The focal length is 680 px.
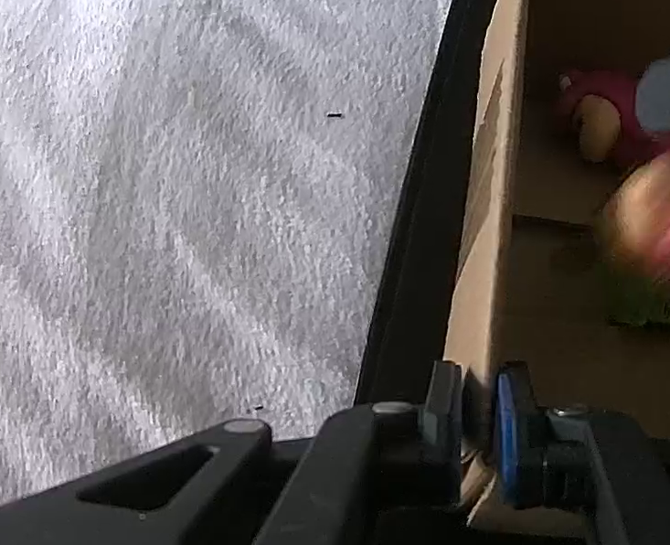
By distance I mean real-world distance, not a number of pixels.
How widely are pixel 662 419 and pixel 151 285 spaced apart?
18.1cm

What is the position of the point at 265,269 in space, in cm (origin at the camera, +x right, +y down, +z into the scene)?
(-2.5, -0.1, 24.6)

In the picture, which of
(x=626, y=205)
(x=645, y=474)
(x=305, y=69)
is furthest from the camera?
(x=305, y=69)

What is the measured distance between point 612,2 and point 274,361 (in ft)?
0.566

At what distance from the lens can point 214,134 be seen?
0.276 meters

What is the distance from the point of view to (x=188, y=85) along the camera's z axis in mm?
291

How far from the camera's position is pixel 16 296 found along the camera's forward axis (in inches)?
9.75

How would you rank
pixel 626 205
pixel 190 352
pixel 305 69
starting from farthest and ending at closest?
1. pixel 305 69
2. pixel 190 352
3. pixel 626 205

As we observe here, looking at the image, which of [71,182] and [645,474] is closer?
[645,474]

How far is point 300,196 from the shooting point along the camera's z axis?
0.259 metres

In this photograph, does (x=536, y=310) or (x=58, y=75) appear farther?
(x=58, y=75)

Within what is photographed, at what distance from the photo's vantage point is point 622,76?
0.763 feet

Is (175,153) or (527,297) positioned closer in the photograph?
(527,297)

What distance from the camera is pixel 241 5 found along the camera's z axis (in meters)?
0.315

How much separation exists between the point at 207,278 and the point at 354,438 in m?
0.160

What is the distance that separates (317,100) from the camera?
0.282 meters

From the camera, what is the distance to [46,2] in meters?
0.334

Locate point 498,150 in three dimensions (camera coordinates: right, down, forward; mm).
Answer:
(39, -29, 157)

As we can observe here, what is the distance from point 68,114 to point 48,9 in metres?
0.090

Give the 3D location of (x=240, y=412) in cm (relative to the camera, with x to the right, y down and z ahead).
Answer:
(-3.2, 4.7, 22.3)

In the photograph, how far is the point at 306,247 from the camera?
24.9 cm

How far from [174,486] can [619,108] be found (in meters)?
0.206

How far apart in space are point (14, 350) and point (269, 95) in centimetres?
14.9
